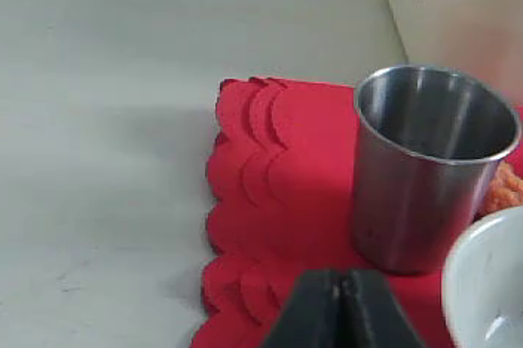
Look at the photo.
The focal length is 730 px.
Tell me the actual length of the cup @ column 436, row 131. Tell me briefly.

98mm, roughly.

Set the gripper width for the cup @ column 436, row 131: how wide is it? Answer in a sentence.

I'd estimate 62mm.

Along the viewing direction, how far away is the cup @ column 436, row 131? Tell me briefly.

Estimated at 358mm.

